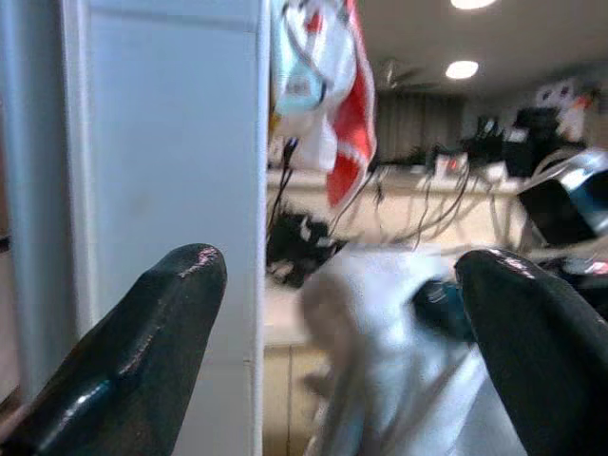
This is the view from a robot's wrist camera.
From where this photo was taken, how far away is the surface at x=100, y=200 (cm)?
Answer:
30 cm
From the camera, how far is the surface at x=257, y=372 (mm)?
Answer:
353 mm
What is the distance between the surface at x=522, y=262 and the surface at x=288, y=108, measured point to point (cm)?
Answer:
36 cm
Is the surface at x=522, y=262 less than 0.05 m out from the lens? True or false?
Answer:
false
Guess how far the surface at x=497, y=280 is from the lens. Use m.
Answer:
0.08 m
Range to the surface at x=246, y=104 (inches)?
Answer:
13 in
